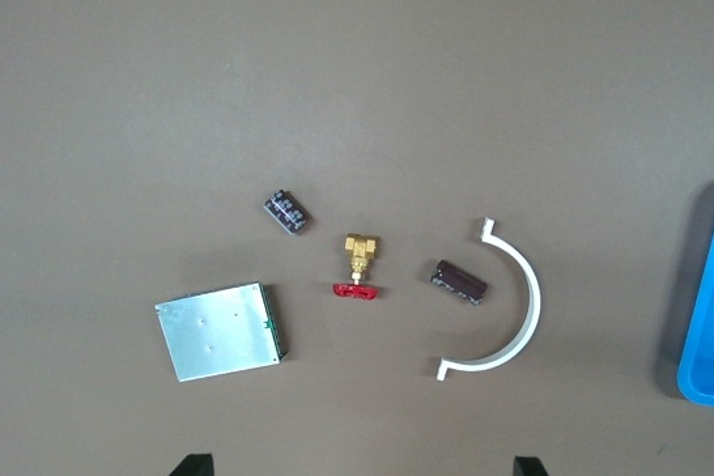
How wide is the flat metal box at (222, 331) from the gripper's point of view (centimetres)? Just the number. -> 13.3
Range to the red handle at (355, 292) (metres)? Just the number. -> 0.572
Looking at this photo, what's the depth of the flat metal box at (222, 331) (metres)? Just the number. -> 0.593
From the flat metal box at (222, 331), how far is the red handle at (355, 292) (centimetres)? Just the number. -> 16.4
